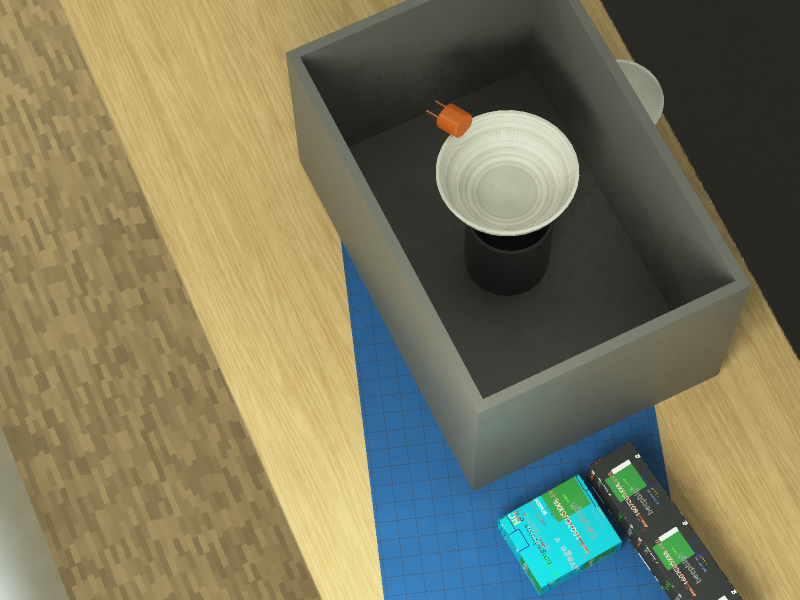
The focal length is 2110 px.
The camera is separated from the box near (559, 534) by 6 ft.
The bowl near (508, 173) appears at a camera distance of 6 ft.
Relative to the camera, the surface at (422, 171) sits at a depth of 7 ft.
The camera is separated from the plug near (452, 119) by 6 ft.
